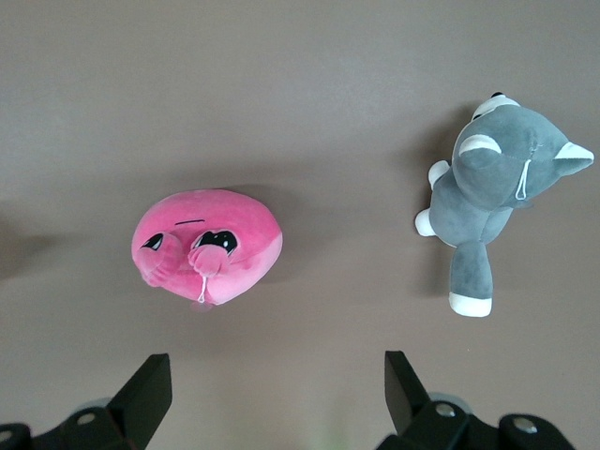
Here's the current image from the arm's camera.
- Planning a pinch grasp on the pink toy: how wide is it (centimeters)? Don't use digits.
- sixteen centimetres
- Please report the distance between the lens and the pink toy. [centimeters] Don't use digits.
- thirty-seven centimetres
